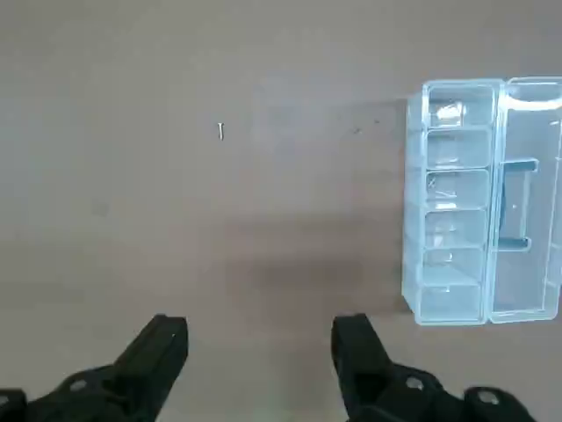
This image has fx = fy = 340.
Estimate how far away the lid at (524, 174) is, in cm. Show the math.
Real size ≈ 36.1 cm
Edge pixels: (524, 77), (524, 319)
Size in the image = 319 − 77 = 242 px
Distance = focal length × real size / size in the image = 340 × 36.1 / 242 = 50.7 cm
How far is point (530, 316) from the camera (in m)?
0.53
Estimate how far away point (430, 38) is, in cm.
53.8
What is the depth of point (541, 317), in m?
0.53
